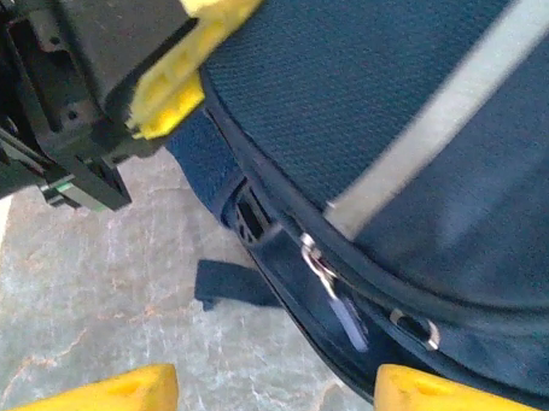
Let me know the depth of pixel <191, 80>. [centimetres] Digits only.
16.1

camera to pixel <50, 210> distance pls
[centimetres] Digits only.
52.4

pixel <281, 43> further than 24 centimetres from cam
no

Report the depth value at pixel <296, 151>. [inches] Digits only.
5.6

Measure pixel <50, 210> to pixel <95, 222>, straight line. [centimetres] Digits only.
11.0

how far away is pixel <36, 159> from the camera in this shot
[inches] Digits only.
5.7

